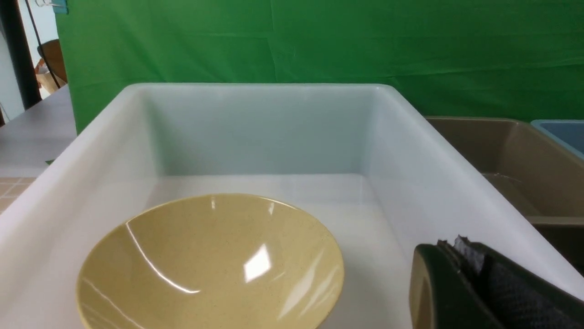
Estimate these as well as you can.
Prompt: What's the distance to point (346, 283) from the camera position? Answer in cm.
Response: 46.2 cm

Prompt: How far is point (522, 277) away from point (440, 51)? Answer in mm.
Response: 623 mm

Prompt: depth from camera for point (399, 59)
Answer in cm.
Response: 65.7 cm

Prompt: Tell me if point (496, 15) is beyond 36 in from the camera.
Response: No

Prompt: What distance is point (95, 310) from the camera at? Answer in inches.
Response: 12.7 in

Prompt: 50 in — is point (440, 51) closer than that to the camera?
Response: Yes

